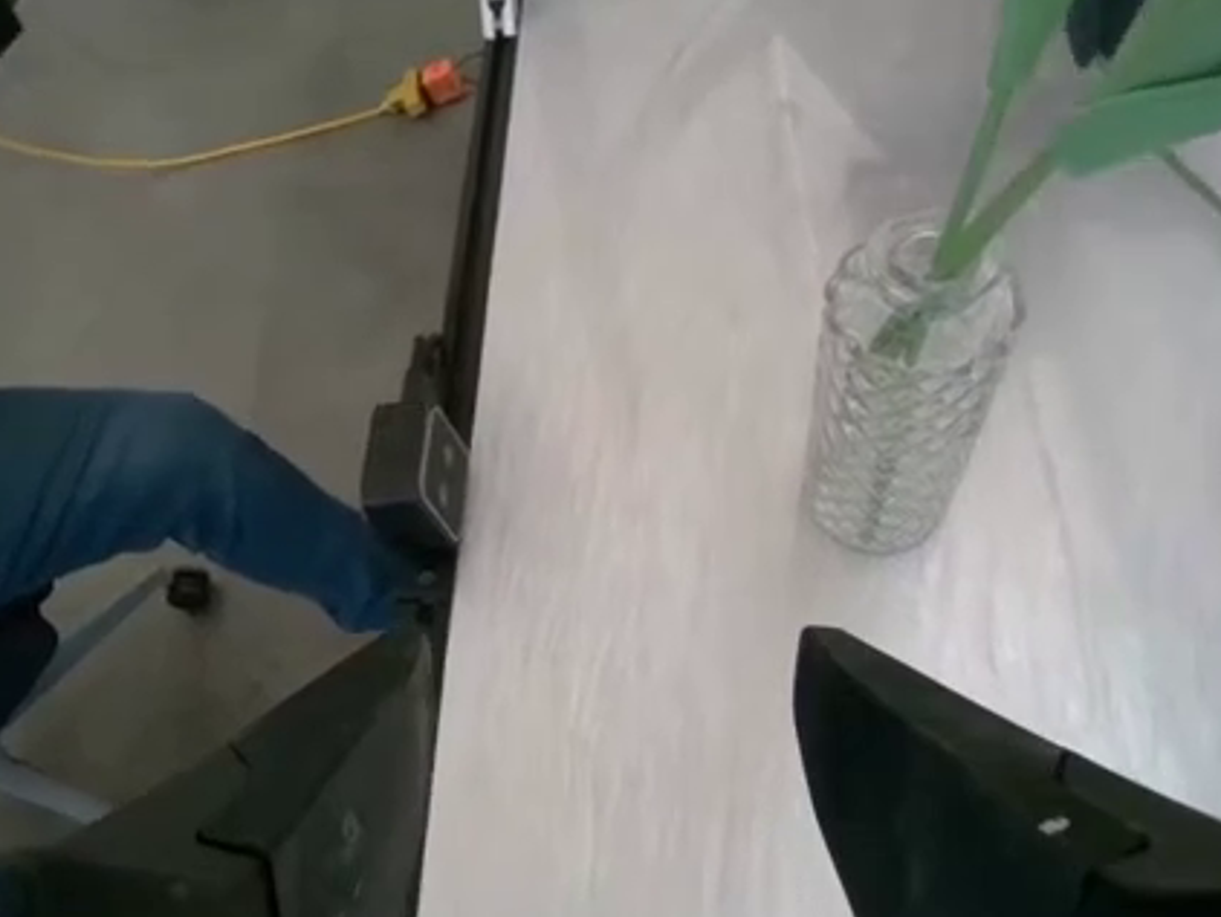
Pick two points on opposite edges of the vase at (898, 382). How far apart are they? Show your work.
Real span ≈ 5.2 cm
Opposite edges: (816, 374), (992, 393)
Span in pixels = √((992 − 816)² + (393 − 374)²) = 177 px
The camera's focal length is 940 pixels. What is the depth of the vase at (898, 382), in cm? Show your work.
Depth = focal length × real span ÷ span in pixels = 940 × 5.2 ÷ 177 = 27.6 cm
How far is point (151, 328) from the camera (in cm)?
169.2
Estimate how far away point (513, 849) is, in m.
0.33
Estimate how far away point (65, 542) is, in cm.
84.8
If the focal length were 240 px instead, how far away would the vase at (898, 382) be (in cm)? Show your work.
Depth = focal length × real span ÷ span in pixels = 240 × 5.2 ÷ 177 = 7.1 cm
